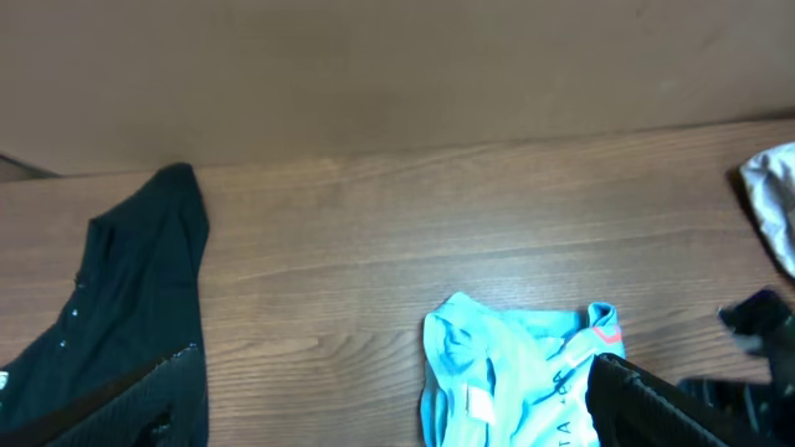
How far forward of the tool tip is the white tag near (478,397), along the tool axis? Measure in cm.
23.0 cm
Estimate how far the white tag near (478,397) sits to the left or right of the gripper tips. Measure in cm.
right: 8.4 cm
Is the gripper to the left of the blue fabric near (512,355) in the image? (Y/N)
Y
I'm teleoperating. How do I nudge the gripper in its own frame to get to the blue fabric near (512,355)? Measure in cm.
right: 12.9 cm, then down: 26.5 cm, then forward: 27.6 cm
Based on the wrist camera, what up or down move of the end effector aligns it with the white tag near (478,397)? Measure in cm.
down: 27.9 cm
